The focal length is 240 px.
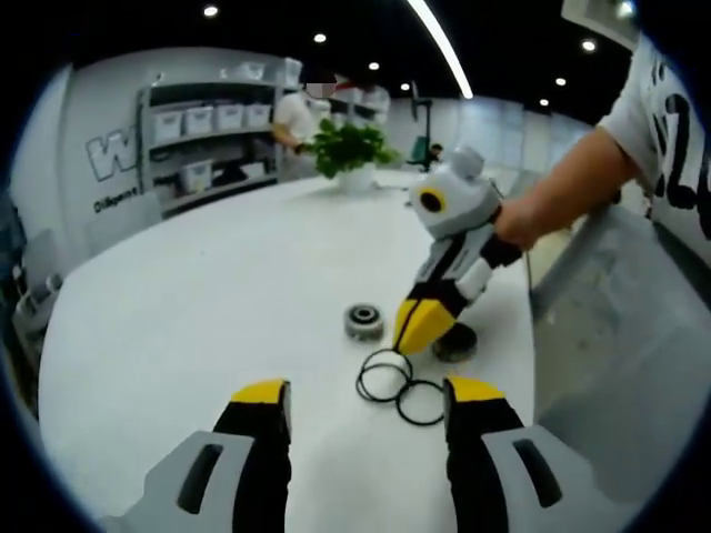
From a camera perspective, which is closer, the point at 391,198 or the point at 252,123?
the point at 391,198

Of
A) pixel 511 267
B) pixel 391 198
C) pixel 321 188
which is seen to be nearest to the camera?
pixel 511 267

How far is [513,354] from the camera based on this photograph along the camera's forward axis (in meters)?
0.204

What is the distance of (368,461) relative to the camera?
0.125m

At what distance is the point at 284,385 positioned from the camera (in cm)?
9.5

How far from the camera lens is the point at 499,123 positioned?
3.578 meters

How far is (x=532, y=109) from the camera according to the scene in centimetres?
300.4

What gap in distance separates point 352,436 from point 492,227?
0.207 meters

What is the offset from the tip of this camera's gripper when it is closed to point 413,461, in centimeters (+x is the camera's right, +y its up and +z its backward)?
(3.2, -7.3, -0.8)

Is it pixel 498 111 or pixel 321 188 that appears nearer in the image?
pixel 321 188

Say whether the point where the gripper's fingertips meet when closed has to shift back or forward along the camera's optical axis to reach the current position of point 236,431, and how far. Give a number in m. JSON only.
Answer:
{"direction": "back", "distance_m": 0.056}

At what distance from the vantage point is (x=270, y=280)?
331 millimetres

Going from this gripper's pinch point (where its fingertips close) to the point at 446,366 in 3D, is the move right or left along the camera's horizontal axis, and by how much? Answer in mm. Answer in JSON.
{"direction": "right", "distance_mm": 74}

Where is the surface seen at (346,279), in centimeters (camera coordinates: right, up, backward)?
(-2.4, -0.9, -33.5)

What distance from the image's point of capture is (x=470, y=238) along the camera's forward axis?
7.99 inches

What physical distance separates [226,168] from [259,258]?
225.5cm

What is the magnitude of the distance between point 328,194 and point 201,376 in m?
0.829

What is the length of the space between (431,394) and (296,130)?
70.02 inches

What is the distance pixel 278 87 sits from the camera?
1.813m

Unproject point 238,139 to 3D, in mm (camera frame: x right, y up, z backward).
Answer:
(-1449, 1554, -2145)

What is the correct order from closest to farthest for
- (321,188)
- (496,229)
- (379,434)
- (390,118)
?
(379,434), (496,229), (321,188), (390,118)

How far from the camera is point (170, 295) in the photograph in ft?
0.923

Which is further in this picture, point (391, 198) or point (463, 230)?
point (391, 198)

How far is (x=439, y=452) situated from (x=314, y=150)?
897 mm

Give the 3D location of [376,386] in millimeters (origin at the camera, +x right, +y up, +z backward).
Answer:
(11, -96, -184)

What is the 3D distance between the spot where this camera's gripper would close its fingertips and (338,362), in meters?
0.099

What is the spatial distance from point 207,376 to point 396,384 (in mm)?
178
